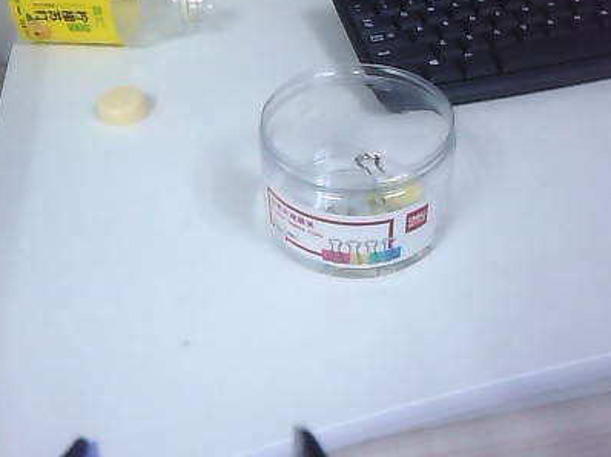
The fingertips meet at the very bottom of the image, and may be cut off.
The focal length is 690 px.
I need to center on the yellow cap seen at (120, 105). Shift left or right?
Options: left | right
left
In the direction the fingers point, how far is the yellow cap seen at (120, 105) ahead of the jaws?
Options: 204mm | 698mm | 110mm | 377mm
377mm
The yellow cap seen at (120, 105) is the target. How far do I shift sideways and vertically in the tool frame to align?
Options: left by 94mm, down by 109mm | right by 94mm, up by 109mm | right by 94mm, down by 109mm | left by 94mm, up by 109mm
left by 94mm, down by 109mm
